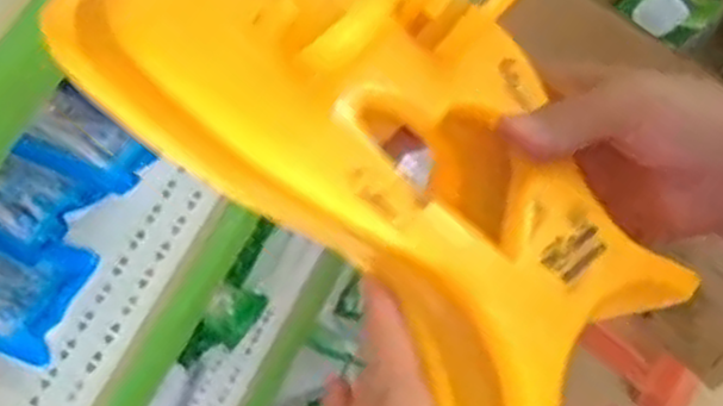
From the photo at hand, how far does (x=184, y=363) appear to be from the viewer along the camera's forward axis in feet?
3.300

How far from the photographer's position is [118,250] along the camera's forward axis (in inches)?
29.00

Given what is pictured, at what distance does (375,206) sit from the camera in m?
0.312

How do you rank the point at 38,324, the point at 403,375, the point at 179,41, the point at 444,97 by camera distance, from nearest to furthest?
the point at 403,375 → the point at 179,41 → the point at 444,97 → the point at 38,324

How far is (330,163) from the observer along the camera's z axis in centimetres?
31.7

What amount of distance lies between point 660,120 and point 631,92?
1.8 cm

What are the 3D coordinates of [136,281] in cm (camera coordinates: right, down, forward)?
(-17.8, 6.3, 72.9)

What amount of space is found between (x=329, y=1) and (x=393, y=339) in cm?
14.2

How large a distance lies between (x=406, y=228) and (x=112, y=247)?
47.6 centimetres

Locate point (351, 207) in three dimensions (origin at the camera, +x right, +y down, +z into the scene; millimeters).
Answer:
(-3, 2, 312)

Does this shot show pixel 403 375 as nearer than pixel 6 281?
Yes

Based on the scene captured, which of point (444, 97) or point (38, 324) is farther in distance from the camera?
point (38, 324)

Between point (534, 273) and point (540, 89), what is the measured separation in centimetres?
9.7

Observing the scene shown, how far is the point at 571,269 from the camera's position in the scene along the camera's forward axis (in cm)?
34.0

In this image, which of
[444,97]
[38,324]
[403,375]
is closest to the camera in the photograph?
[403,375]

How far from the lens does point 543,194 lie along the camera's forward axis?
35.6 cm

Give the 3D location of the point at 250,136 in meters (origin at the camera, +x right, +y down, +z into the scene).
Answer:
(-0.038, -0.023, 0.313)

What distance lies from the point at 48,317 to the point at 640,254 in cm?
50.3

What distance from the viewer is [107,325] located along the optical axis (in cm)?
71.5

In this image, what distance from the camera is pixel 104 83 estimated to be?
0.339 meters

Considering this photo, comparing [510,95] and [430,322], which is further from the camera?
[510,95]

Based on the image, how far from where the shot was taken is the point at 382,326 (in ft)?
1.020

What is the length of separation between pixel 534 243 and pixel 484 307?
0.130ft
